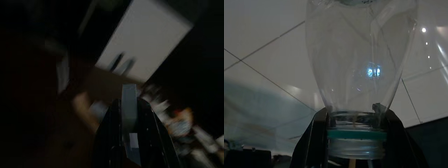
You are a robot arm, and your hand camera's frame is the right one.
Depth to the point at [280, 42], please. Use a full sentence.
The range from the camera to the point at [280, 42] is 78.6 centimeters.

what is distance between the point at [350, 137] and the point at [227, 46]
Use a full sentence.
The 3D distance between the point at [350, 137] and the point at [227, 46] comes to 89.3 centimeters.

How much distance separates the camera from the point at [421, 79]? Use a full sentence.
The range from the camera to the point at [421, 79] is 101.3 centimeters.

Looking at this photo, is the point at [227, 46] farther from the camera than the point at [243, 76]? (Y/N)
N.

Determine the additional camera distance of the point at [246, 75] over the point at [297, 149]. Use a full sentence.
The depth of the point at [246, 75] minus the depth of the point at [297, 149] comes out to 85.6 centimeters.

